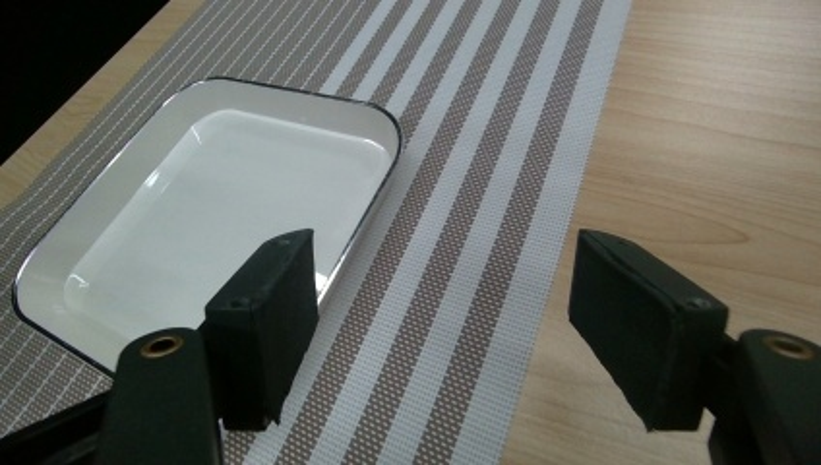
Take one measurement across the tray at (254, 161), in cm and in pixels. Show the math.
Real size ≈ 15.3 cm
Edges: (100, 364), (333, 97)
Apparent size = √((333 − 100)² + (364 − 97)²) = 354 px
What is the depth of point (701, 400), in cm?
7.1
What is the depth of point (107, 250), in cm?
21.2
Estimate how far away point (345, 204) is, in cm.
19.6
